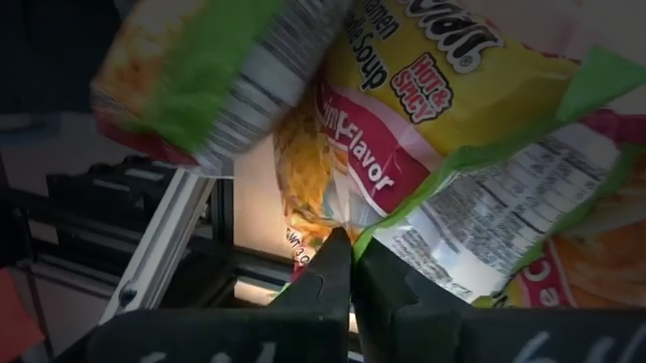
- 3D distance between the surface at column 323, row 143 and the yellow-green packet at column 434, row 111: 1.4 inches.
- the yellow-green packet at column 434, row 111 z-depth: 3.1 inches.
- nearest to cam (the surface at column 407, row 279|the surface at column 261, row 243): The surface at column 407, row 279.
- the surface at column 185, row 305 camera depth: 7.9 inches.
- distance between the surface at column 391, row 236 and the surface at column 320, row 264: 1.2 inches.
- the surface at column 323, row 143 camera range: 4.1 inches.
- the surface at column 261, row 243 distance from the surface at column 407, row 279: 7.8 inches.
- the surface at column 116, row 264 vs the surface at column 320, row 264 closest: The surface at column 320, row 264.
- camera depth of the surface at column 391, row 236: 3.9 inches.
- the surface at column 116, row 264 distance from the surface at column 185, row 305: 4.9 inches.
